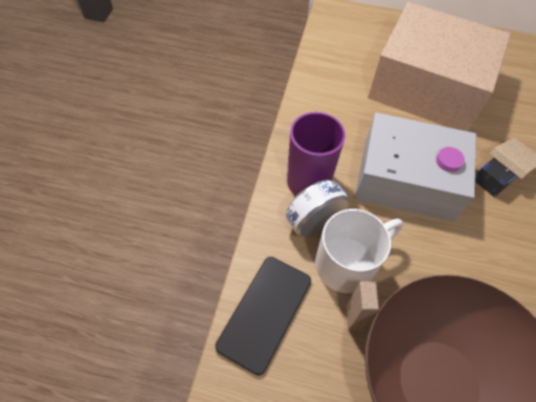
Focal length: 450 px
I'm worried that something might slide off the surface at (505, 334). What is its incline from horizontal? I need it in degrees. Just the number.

54

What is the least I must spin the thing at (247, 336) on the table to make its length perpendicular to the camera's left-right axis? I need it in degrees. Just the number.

26

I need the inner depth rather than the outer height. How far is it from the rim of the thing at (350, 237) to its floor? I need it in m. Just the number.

0.080

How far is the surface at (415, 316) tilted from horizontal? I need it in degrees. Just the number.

45

